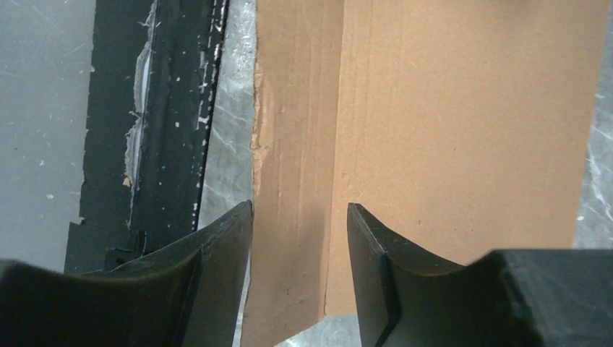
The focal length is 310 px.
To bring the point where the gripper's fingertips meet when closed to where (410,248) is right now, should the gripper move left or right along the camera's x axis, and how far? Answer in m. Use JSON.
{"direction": "right", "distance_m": 0.034}

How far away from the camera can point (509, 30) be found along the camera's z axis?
24.4 cm

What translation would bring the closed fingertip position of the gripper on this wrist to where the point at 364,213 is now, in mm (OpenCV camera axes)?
(27, -2, -23)

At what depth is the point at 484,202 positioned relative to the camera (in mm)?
258

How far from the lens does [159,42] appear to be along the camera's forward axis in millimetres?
282

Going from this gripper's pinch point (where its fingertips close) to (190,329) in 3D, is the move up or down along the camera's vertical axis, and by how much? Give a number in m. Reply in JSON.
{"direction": "down", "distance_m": 0.021}

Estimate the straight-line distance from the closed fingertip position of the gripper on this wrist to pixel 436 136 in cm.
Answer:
15.2

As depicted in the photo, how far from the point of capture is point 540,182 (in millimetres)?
269

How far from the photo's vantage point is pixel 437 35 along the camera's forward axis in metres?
0.236

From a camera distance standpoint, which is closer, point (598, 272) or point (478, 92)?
point (598, 272)

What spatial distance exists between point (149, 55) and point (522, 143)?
1.096 ft

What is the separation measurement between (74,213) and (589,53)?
48.8 centimetres

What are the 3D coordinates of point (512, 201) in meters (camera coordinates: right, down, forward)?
(0.170, 0.025, 0.264)

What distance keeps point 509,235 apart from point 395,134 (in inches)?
5.21

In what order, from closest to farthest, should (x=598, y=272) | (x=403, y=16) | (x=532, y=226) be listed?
(x=598, y=272)
(x=403, y=16)
(x=532, y=226)

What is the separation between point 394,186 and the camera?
9.59 inches

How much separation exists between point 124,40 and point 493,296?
338 mm

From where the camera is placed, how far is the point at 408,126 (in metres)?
0.244

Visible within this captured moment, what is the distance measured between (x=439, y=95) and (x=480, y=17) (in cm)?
6.7

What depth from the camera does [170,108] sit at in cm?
28.9

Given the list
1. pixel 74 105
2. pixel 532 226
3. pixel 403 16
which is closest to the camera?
pixel 403 16

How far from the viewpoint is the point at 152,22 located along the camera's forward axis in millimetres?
279

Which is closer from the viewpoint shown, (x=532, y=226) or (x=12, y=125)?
(x=532, y=226)

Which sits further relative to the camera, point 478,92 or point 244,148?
point 244,148

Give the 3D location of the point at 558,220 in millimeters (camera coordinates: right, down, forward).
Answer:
(219, 43, 276)

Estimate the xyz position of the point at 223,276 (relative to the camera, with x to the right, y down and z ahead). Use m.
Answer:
(-0.031, 0.036, 0.107)

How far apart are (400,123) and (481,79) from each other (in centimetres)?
7.5
